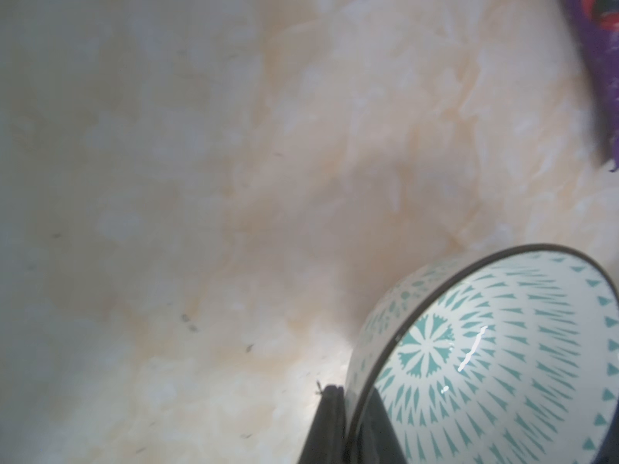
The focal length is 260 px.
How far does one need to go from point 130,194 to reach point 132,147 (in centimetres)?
1.9

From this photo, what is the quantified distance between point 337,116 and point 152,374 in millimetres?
152

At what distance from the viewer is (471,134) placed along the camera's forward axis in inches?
4.68

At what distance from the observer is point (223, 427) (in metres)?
0.144

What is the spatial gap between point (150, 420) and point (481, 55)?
237 mm

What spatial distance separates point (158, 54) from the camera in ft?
0.402

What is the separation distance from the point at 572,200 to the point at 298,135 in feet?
0.470

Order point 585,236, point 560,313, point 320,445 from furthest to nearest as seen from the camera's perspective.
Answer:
point 585,236 > point 560,313 > point 320,445

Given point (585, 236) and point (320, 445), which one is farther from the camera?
point (585, 236)

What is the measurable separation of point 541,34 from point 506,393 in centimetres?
16.0

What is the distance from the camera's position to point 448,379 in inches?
4.95

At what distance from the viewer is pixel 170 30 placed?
121 mm

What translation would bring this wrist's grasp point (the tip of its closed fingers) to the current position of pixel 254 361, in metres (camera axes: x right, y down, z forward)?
(-0.040, 0.009, 0.046)

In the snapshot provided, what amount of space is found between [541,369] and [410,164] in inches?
4.29

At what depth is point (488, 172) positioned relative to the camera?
0.120 meters

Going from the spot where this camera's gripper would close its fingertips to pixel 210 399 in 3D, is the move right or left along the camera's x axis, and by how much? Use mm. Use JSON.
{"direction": "left", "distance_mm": 64}

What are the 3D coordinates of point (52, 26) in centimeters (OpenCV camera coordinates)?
(-10.1, -7.7, 12.3)

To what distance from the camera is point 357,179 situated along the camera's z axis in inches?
4.88

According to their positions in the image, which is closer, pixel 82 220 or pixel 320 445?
pixel 320 445

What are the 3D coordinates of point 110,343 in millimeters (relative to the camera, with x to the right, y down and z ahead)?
(-97, 52, 140)

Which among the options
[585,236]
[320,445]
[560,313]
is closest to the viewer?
[320,445]

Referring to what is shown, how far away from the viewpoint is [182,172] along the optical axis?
0.128 meters

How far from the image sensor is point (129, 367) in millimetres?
141

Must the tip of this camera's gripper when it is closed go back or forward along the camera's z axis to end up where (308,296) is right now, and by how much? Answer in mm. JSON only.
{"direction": "forward", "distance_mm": 40}

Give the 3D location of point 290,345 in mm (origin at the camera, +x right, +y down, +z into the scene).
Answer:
(-9, 56, 136)

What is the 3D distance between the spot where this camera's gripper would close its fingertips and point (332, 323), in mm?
43
